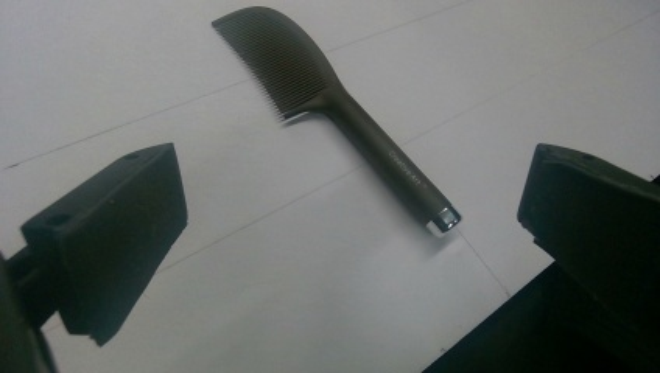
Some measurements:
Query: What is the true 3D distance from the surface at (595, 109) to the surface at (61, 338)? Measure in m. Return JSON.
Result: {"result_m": 0.365}
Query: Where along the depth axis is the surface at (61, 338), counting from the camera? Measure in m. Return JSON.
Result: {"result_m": 0.150}
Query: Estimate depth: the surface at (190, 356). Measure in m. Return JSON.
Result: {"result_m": 0.153}
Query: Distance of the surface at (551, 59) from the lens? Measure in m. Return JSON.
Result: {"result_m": 0.278}
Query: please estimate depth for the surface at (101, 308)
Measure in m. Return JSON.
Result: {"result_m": 0.061}
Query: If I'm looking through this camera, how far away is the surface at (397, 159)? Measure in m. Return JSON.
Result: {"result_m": 0.196}
